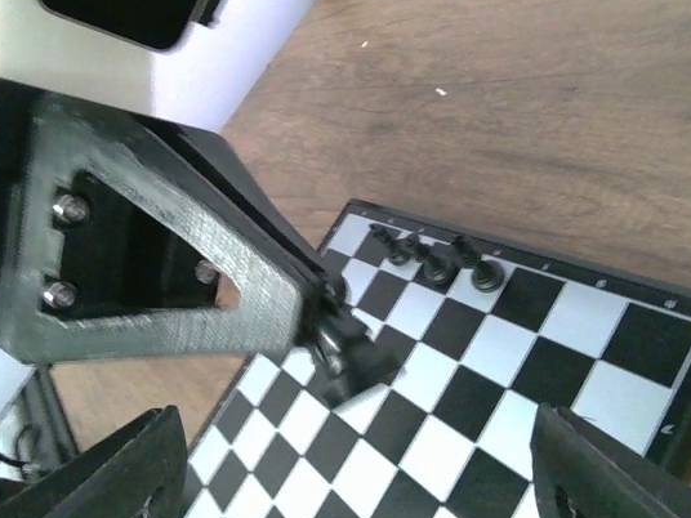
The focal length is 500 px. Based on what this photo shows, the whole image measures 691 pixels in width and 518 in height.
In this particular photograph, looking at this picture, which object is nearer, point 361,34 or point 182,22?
point 182,22

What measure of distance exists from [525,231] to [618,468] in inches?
10.19

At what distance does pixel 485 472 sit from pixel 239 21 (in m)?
0.746

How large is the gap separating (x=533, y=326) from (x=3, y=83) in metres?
0.238

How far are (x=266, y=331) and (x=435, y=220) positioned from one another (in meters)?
0.253

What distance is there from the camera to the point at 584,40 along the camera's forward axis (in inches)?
14.28

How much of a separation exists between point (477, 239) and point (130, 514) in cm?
26.5

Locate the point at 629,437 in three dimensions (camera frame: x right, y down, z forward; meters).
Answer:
(0.118, 0.074, 0.206)

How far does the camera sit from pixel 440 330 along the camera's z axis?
0.293 metres

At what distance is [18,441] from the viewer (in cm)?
59.6

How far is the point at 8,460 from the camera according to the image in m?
0.532

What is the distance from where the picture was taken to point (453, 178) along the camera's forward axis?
1.232 ft

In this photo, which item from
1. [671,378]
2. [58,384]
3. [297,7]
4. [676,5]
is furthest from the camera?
[297,7]

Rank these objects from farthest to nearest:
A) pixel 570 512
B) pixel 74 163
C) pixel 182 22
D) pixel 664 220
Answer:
pixel 664 220
pixel 182 22
pixel 74 163
pixel 570 512

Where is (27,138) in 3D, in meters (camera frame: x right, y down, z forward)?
(-0.076, -0.029, 0.119)

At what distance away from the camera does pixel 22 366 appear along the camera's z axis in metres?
0.702

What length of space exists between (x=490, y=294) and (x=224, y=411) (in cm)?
21.8

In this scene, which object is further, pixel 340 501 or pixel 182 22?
pixel 340 501

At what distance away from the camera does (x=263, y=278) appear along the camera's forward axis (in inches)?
4.10

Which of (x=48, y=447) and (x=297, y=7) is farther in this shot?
(x=297, y=7)

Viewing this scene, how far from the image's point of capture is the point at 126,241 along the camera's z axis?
132 millimetres

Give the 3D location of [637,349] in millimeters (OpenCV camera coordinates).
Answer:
(130, 40, 221)

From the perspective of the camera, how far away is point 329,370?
10.3 cm
